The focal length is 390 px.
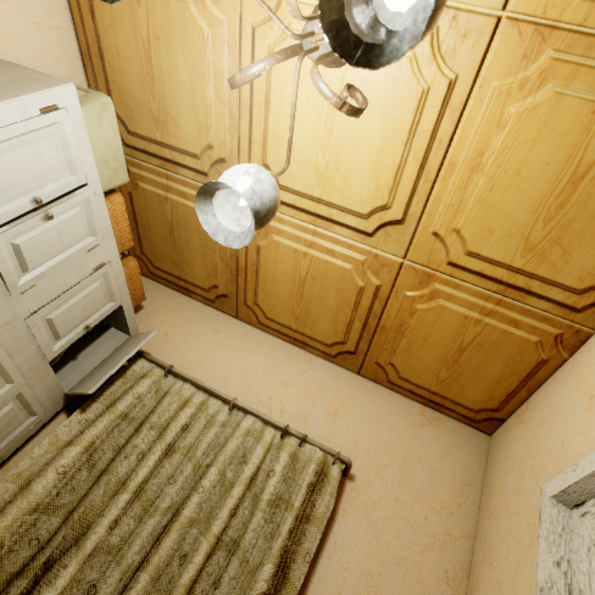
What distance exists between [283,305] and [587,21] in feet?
5.20

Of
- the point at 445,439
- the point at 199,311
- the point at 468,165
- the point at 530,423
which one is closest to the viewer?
the point at 468,165

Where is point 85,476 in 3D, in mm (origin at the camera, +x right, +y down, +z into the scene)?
(-914, 774, 1608)

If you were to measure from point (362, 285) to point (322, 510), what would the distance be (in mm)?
1015

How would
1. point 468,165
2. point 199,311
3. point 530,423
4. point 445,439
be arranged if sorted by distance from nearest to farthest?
point 468,165 → point 530,423 → point 445,439 → point 199,311

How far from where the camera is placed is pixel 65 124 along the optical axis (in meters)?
1.37

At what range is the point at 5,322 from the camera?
1.42 m

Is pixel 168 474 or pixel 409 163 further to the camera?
pixel 168 474

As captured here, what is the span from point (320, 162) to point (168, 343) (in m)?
1.33

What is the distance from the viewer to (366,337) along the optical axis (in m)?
2.06

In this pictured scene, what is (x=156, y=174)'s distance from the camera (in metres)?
2.07

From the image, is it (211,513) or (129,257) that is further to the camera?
(129,257)

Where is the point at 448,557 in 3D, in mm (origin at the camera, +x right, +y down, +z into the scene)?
(645, 1118, 1596)

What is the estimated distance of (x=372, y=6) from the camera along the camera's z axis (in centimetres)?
88

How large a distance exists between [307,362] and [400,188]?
114 centimetres

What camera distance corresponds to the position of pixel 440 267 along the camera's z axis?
1646 millimetres

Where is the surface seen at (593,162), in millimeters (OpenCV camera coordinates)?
(890, -400, 1231)

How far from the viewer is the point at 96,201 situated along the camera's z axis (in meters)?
1.57

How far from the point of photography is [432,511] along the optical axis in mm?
1732

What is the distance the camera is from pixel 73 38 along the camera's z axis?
1797 mm

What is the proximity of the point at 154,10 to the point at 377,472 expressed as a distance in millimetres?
2172

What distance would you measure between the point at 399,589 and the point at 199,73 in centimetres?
223
